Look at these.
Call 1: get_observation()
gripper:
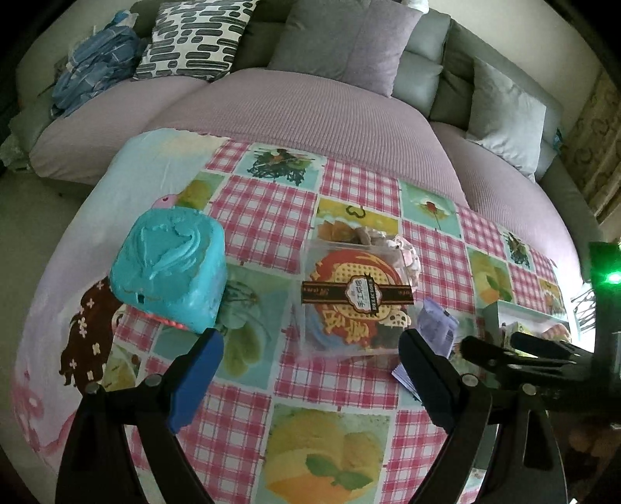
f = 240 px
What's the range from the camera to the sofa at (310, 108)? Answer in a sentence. It's about 45.2 cm away.
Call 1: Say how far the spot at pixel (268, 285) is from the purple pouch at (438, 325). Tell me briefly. Close to 18.7 cm.
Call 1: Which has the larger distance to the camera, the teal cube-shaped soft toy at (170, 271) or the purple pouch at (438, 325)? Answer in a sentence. My answer is the purple pouch.
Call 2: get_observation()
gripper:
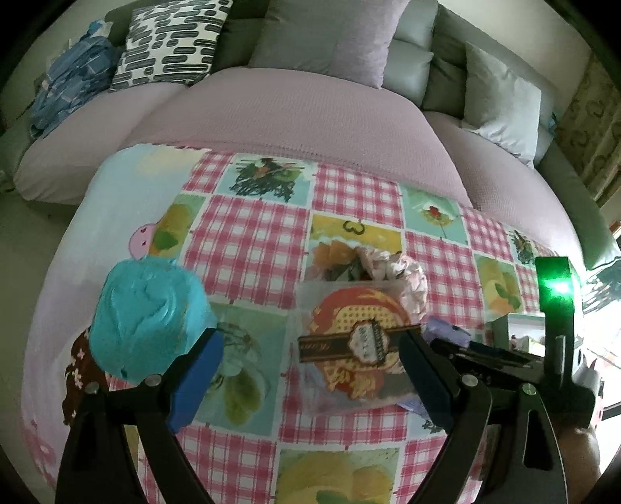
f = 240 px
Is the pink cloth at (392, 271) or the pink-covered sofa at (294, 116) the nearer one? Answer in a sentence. The pink cloth is closer to the camera.
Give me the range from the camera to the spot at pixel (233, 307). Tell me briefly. 21.4 cm from the camera.
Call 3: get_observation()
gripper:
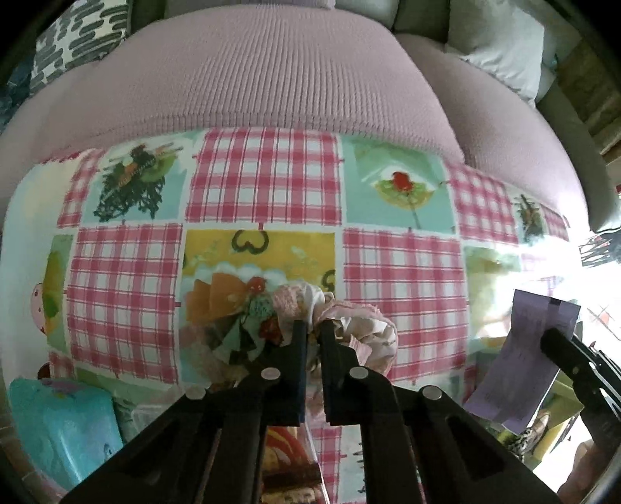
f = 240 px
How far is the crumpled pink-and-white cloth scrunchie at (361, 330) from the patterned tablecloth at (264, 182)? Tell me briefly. About 13.1 cm apart.
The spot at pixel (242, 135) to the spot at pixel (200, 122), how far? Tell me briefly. Somewhere around 6.9 cm.
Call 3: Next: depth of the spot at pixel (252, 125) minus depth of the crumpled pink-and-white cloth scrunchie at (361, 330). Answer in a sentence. The gap is 8.9 cm.
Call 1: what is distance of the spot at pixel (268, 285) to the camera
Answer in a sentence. The spot at pixel (268, 285) sits about 23.9 cm away.
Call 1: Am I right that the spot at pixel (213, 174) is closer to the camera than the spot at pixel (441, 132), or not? Yep
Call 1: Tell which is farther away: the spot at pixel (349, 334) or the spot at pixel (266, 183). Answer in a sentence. The farther one is the spot at pixel (266, 183).
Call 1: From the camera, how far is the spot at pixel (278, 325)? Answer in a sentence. The camera is 22.0 cm from the spot at pixel (278, 325).
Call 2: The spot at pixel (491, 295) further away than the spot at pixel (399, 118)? Nope
